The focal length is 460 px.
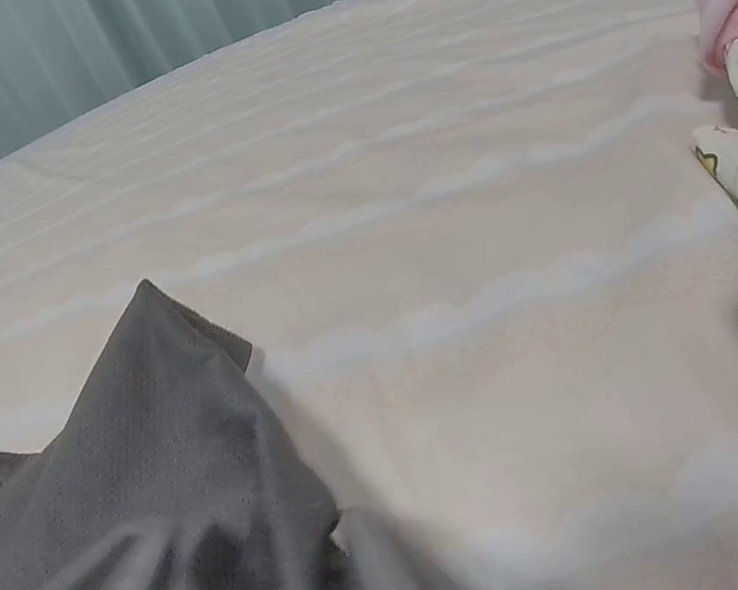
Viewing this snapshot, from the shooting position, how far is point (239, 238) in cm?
22.3

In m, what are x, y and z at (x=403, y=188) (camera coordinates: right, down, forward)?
(0.017, -0.050, 0.215)

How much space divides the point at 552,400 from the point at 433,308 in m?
0.050

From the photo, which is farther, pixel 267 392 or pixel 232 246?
pixel 232 246

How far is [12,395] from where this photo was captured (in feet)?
0.571

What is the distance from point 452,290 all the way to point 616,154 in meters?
0.102

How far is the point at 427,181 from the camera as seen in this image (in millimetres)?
213

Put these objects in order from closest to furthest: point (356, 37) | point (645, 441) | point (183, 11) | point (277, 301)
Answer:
point (645, 441), point (277, 301), point (356, 37), point (183, 11)

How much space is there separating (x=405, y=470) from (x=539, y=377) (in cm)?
4.4

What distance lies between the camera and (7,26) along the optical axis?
91.5 centimetres

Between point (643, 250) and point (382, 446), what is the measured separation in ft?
0.347

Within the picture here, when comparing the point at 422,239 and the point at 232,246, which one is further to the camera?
the point at 232,246

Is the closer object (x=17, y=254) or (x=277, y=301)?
(x=277, y=301)

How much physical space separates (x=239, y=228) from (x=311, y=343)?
0.331 ft

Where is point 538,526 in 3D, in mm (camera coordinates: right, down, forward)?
(40, 51, 98)

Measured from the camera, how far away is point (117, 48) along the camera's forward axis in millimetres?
1038

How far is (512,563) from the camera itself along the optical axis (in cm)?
9.4

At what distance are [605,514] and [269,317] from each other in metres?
0.126

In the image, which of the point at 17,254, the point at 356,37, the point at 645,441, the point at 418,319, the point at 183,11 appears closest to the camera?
the point at 645,441

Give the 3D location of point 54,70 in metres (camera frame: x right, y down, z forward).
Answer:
(-0.882, -0.668, 1.027)

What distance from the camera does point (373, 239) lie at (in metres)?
0.192

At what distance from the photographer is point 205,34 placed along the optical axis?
3.493ft

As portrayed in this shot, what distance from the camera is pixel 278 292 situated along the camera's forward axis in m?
0.182
